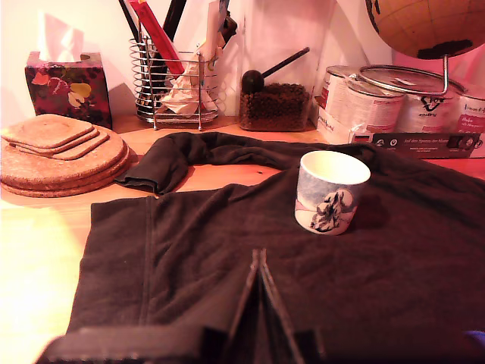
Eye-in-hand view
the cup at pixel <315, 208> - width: 6.7 centimeters
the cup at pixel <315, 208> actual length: 9.6 centimeters
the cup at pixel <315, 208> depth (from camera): 37.8 centimeters
